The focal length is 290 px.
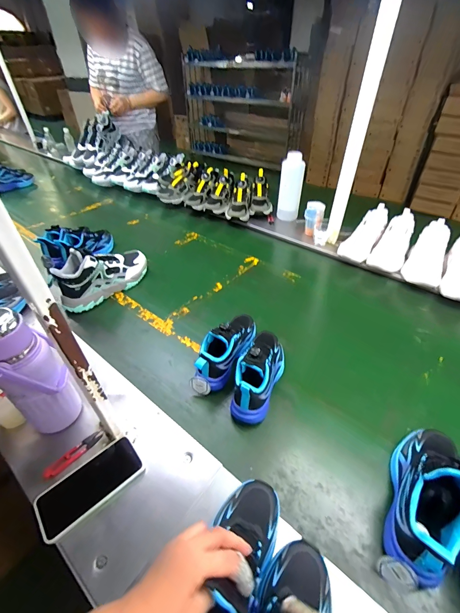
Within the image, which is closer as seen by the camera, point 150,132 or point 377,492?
point 377,492

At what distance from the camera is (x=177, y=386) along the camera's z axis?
669 mm

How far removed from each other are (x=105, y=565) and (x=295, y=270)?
1.130 m

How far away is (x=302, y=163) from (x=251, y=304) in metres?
0.661

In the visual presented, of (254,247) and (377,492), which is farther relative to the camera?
(254,247)

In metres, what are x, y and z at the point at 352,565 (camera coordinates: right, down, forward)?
(0.181, 0.382, 0.424)

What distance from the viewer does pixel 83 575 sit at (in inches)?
16.09

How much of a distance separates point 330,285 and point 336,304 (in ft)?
0.265

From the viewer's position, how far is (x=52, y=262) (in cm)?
100.0

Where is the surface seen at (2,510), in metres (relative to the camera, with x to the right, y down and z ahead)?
(-0.621, 0.557, 0.787)

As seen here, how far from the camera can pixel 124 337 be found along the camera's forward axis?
0.789 metres

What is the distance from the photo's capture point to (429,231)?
3.096 ft

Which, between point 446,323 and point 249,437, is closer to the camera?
point 249,437

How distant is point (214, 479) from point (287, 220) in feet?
3.505

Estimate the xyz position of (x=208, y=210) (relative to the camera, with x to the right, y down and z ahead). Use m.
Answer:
(-0.094, -0.432, 1.295)

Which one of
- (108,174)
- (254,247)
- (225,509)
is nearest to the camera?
(225,509)

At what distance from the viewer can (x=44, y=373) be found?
47.0 cm

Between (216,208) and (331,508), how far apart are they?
1147 mm

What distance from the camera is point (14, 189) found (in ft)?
5.561

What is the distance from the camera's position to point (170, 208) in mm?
1492

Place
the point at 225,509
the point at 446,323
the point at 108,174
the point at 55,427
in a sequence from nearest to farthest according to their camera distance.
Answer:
the point at 225,509 → the point at 55,427 → the point at 446,323 → the point at 108,174

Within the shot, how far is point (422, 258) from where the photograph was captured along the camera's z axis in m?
0.938

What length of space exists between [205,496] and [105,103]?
2.053 metres
